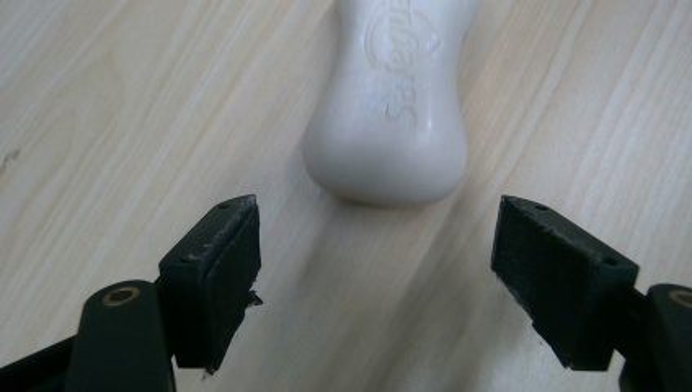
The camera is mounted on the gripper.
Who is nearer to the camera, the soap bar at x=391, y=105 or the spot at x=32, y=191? The soap bar at x=391, y=105
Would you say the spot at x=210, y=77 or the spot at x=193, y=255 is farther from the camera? The spot at x=210, y=77
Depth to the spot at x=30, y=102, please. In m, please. ~0.159 metres
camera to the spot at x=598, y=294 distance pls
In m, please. ~0.064 metres
